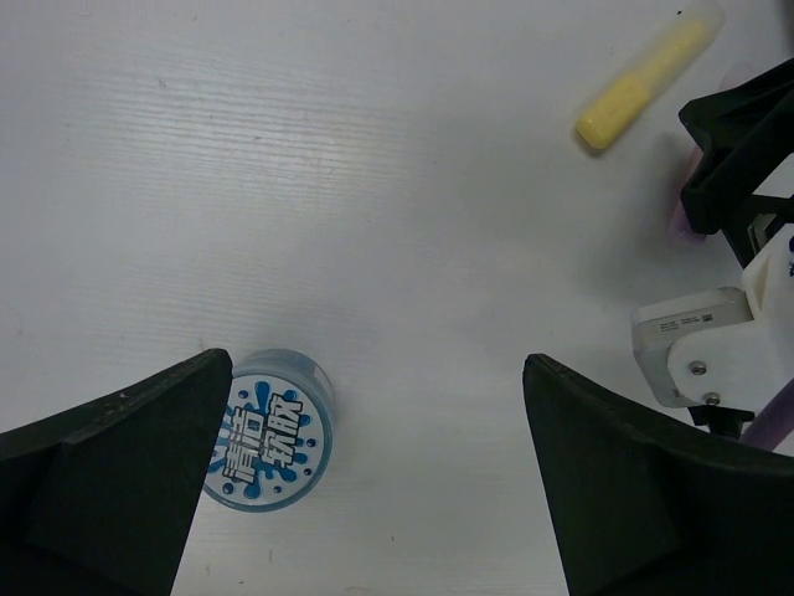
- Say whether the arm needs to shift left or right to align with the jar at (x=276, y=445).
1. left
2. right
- 1.
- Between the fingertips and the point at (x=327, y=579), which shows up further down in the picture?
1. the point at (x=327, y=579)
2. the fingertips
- 1.
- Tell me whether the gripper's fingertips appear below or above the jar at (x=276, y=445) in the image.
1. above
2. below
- 1.
